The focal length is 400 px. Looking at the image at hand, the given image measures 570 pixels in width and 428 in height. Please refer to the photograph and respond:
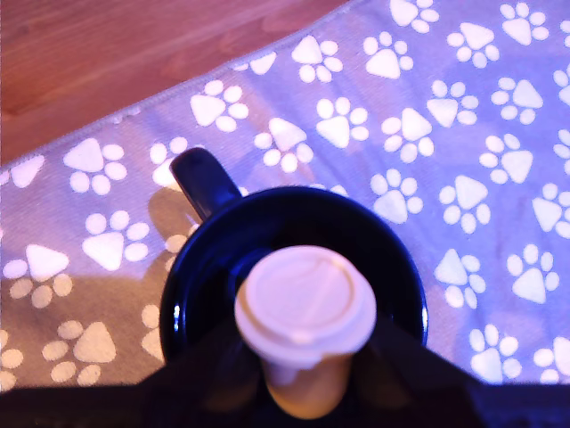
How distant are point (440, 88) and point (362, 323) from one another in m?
0.204

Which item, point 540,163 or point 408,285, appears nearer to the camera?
point 408,285

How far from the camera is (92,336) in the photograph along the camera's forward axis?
0.667 feet

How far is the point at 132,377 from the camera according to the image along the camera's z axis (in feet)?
0.659

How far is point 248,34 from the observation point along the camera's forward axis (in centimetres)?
25.4

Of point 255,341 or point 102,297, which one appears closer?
point 255,341

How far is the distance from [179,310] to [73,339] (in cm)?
11.2

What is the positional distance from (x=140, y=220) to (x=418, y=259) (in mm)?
155

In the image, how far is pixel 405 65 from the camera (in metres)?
0.256

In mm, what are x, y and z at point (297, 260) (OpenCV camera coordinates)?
(3, 12, 110)

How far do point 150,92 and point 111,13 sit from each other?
5.9 centimetres

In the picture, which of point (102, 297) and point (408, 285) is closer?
point (408, 285)

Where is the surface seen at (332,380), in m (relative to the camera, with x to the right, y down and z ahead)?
(0.011, 0.042, 0.103)

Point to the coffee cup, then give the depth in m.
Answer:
(294, 268), 0.108 m

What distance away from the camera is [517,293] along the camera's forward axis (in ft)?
0.747

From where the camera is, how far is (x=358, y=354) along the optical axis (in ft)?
0.348

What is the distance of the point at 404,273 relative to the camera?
13.2 centimetres

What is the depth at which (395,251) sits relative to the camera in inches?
5.21
